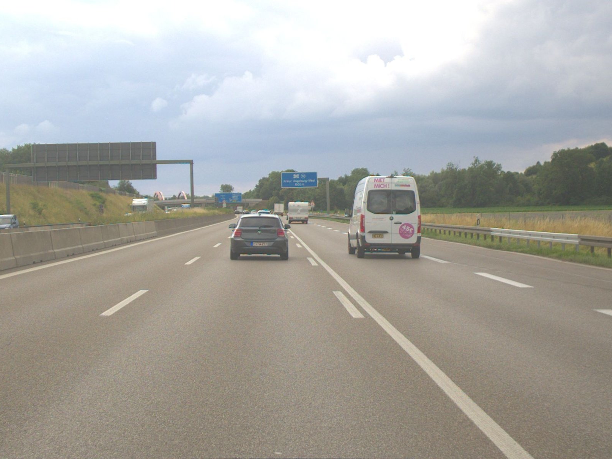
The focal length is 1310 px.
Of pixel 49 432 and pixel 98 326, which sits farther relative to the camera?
pixel 98 326

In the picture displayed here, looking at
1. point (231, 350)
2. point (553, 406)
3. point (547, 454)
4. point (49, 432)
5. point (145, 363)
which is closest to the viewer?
point (547, 454)

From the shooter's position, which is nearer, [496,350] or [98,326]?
[496,350]

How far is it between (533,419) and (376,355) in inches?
173

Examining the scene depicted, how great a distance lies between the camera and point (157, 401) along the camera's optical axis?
10.7m

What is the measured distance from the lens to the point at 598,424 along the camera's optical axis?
9.79m

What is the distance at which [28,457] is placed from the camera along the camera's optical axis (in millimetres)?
8372

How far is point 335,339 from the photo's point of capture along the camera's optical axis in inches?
634

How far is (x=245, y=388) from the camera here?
1151 centimetres

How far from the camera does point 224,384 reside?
38.5 feet

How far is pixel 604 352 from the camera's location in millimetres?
15077

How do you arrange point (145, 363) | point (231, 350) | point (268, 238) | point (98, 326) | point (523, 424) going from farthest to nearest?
1. point (268, 238)
2. point (98, 326)
3. point (231, 350)
4. point (145, 363)
5. point (523, 424)

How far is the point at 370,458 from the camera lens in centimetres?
837

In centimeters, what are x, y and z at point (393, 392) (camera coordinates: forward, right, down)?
(1140, 75, 140)

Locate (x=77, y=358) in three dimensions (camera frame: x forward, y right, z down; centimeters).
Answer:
(1376, -240, 134)

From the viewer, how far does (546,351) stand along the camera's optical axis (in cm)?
1512

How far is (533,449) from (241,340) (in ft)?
24.3

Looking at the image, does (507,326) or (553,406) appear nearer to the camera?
(553,406)

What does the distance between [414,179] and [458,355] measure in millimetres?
26196

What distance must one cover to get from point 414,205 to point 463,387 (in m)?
28.6

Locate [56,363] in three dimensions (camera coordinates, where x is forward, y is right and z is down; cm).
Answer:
(1330, -254, 136)

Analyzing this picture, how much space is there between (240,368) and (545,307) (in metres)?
10.2

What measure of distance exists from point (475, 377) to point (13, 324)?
7.74 metres
